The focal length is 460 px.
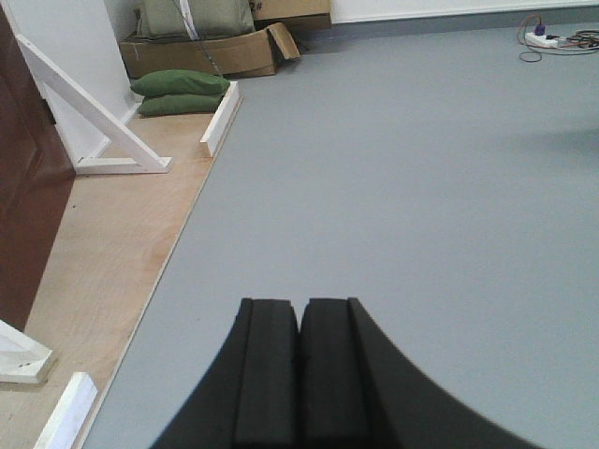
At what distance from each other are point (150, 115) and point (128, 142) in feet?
1.908

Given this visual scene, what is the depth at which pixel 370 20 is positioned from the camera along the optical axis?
3070mm

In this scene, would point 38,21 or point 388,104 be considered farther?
point 388,104

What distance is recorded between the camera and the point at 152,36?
260.9 centimetres

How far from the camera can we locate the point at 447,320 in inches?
47.76

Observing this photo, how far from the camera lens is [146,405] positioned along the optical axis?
3.618ft

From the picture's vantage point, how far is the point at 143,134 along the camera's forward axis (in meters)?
2.255

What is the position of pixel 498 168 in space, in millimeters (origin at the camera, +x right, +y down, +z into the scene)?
(748, -154, 1757)

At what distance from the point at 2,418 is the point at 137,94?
71.47 inches

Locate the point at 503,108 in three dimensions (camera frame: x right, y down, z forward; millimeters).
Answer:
(930, -462, 2139)

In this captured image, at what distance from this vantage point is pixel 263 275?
1.418m

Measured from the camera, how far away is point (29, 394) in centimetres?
114.7

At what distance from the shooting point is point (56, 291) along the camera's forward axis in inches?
56.31

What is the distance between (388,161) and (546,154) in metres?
0.592

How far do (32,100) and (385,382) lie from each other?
1.920 m

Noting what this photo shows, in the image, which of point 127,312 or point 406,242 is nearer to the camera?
point 127,312

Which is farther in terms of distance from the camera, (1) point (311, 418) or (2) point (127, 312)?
(2) point (127, 312)
